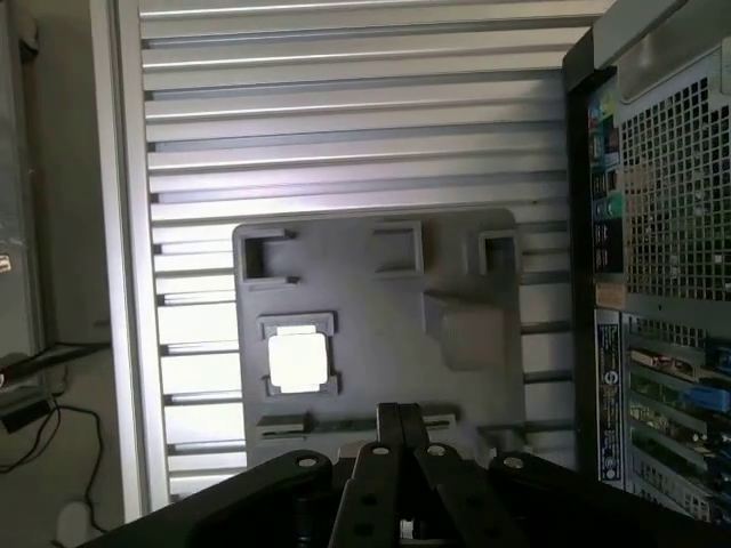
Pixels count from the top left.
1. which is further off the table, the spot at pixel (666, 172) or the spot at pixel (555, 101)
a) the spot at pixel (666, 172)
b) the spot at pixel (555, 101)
a)
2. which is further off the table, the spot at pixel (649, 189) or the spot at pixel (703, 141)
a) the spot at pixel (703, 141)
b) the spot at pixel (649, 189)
a)
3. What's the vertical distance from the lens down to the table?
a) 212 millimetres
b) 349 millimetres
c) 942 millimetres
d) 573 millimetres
b)
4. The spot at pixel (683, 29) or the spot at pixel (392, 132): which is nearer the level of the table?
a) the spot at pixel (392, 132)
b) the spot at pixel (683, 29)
a)
